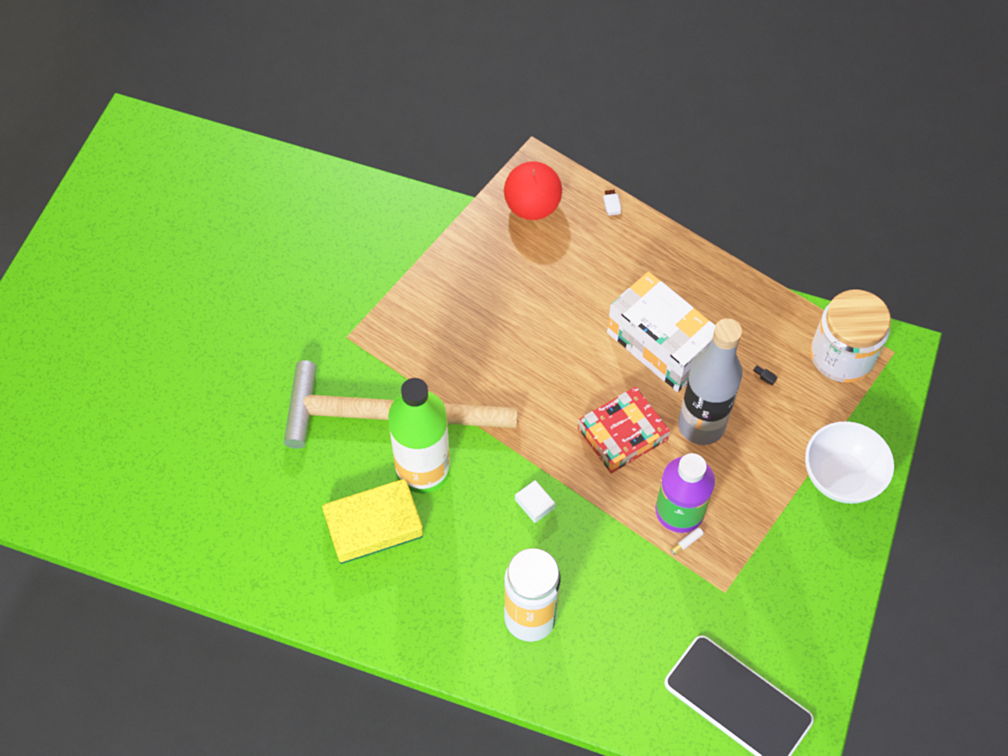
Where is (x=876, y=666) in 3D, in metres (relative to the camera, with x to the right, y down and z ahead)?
(0.601, 0.465, 2.312)

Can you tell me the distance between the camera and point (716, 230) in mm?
2712

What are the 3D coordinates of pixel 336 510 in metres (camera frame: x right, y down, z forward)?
(-0.199, 0.157, 1.699)

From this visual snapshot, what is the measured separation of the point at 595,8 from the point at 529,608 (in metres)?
1.755

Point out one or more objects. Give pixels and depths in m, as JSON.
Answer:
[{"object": "sponge", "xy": [373, 521], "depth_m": 1.693}, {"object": "bowl", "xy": [848, 462], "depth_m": 1.762}]

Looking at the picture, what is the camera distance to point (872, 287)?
8.706 ft

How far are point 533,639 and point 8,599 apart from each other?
1111 millimetres

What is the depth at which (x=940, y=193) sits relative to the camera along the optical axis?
275.5cm

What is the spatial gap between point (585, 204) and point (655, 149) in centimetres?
89.8

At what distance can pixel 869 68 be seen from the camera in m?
2.902

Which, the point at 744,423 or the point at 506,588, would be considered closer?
the point at 506,588

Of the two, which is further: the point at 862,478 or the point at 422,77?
the point at 422,77

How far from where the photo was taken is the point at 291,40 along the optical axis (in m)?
2.930

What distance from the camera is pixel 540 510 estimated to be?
1.715m

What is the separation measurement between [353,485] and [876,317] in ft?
2.201

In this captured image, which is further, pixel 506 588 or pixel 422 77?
pixel 422 77

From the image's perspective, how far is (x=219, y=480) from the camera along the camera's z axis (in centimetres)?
175.2

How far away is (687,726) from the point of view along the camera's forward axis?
1.612 meters
